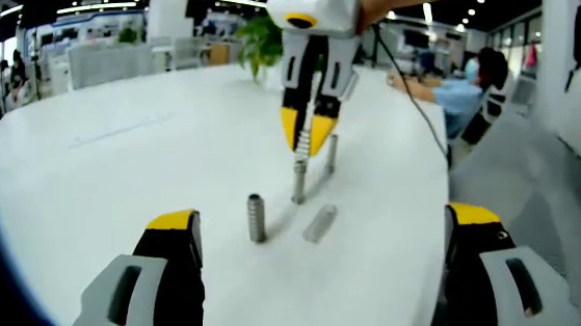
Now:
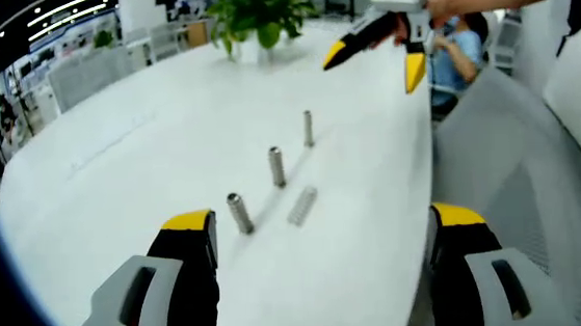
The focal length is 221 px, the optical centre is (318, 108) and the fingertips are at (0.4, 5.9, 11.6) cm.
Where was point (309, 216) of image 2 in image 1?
[326, 236]
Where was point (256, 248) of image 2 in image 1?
[268, 258]
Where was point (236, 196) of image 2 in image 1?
[258, 198]
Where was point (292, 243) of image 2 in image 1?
[307, 258]
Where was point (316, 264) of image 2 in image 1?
[331, 280]
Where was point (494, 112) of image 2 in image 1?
[509, 149]
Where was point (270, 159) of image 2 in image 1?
[297, 172]
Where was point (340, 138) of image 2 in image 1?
[362, 167]
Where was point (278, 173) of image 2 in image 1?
[298, 189]
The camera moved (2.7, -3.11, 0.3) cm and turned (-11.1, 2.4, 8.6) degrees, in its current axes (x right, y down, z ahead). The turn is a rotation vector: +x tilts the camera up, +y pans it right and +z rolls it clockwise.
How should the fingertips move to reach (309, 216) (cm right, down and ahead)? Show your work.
In image 1: (326, 236)
Lens distortion: too large to triangulate
Estimated depth ≈ 22.3 cm
Right of the camera ≈ -1.0 cm
Down from the camera ≈ 12.0 cm
From the fingertips = (right, down, depth) - fingertips = (-1.0, 12.0, 22.3) - (0.4, 5.9, 11.6) = (-1.4, 6.1, 10.7) cm
Between the fingers? no
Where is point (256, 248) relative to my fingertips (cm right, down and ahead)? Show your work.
In image 1: (268, 258)
Lens distortion: large, but it mostly cancels out here
Corrected for the turn = (268, 258) rotated by (11.1, -2.4, -8.6) degrees = (282, 209)
Disparity in y = 209 - 248 = -39 px
Pixels from centre = 209 - 108 = 101 px
Depth = (focal length * move down - pixels from centre * move ahead) / disparity = (221 * (-3.11) - 101 * 0.3) / (-39) = (-687.31 - 30.3) / (-39) = -717.61 / (-39) = 18.4 cm
Right of the camera ≈ -6.3 cm
Down from the camera ≈ 14.2 cm
From the fingertips = (right, down, depth) - fingertips = (-6.3, 14.2, 18.4) - (0.4, 5.9, 11.6) = (-6.7, 8.3, 6.8) cm
Between the fingers? no
